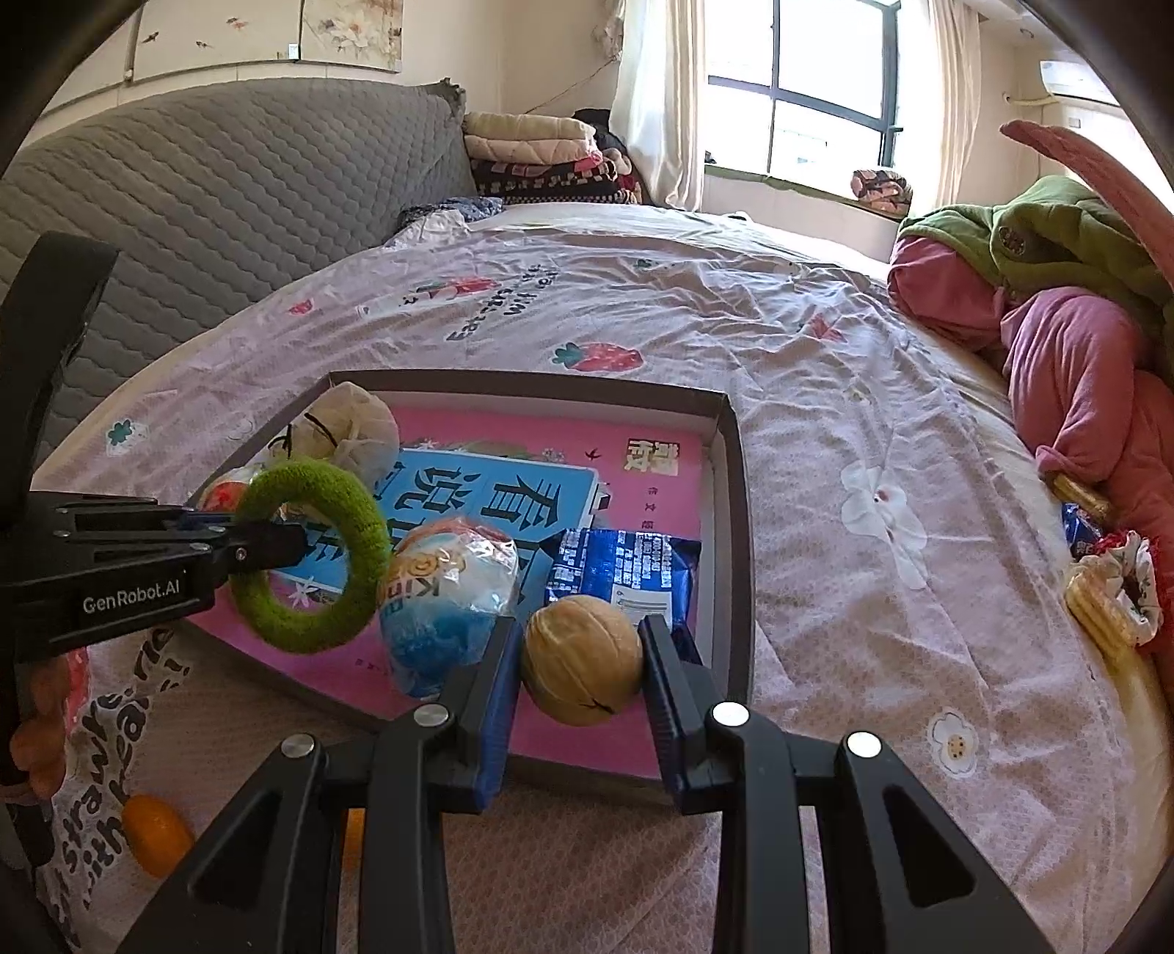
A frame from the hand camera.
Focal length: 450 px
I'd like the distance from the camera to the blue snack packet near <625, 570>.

~16.5 cm.

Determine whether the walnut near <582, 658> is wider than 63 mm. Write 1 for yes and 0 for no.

0

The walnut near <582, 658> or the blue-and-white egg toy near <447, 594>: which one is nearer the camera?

The walnut.

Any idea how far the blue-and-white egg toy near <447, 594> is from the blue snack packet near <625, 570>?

~6.6 cm.

